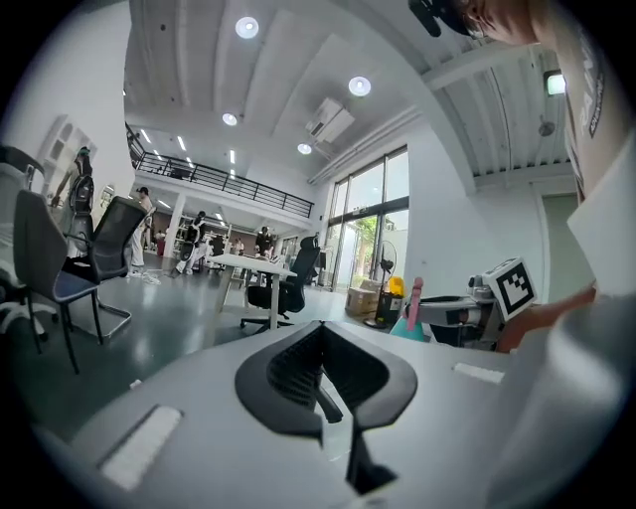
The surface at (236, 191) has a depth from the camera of 543.7 centimeters.
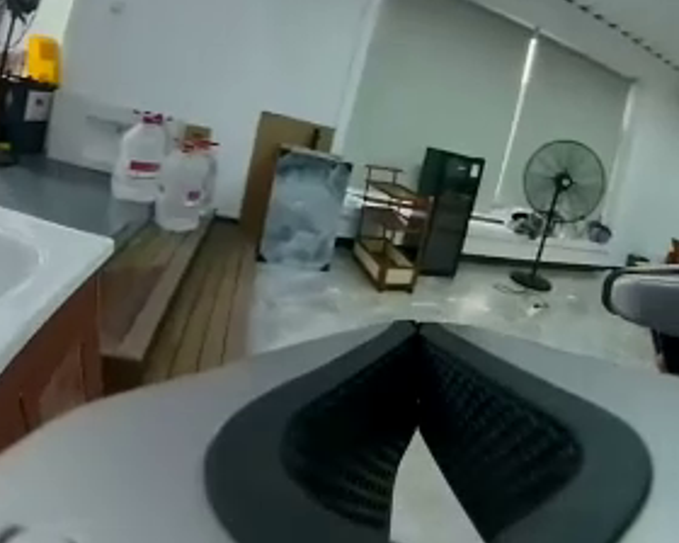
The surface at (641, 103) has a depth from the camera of 311.3 centimeters.
